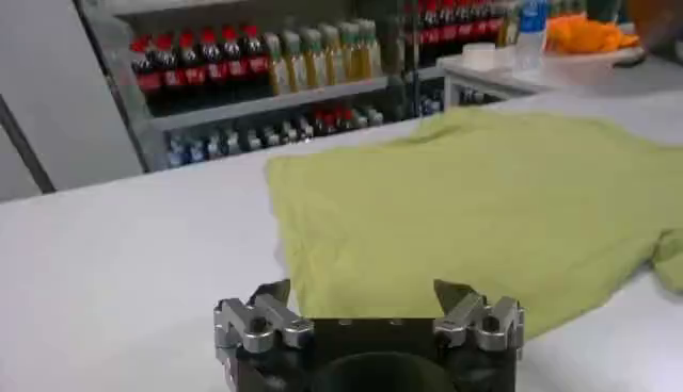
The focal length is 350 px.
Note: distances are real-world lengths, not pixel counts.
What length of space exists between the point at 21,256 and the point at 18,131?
1.649 metres

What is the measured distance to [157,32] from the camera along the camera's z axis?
1345 millimetres

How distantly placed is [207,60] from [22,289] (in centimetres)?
100.9

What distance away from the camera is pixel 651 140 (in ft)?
1.623

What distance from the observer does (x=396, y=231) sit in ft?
1.217

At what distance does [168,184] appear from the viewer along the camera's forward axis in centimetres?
55.0

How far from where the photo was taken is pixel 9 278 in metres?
0.383

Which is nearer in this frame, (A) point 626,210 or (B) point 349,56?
(A) point 626,210

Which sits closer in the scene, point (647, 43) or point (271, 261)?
point (271, 261)

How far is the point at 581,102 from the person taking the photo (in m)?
0.674

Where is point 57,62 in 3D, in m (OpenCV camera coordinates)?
(-1.247, -0.605, 1.526)

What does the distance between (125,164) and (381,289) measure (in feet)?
6.179

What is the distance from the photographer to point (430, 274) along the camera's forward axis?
0.308 metres

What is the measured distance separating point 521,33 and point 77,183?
2041mm

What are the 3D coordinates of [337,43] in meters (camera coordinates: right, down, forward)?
(-0.018, -0.576, 1.284)

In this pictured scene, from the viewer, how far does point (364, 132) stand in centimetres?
64.9

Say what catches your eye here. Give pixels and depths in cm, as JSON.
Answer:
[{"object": "shirt", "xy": [480, 201], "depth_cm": 40.1}]

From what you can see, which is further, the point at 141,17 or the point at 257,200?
the point at 141,17
